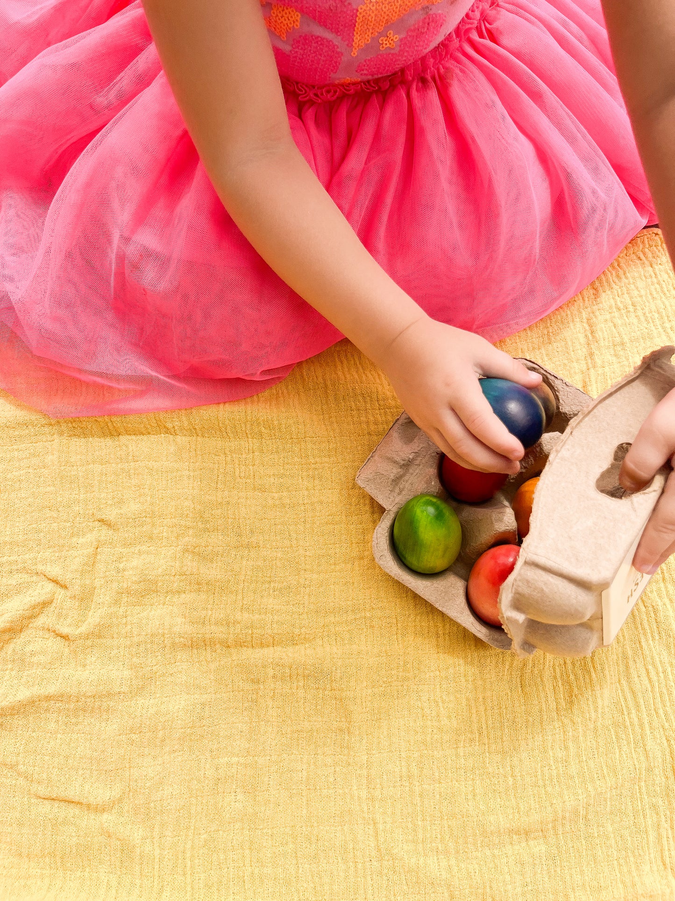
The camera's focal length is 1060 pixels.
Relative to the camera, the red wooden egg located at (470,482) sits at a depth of 62.5 centimeters.
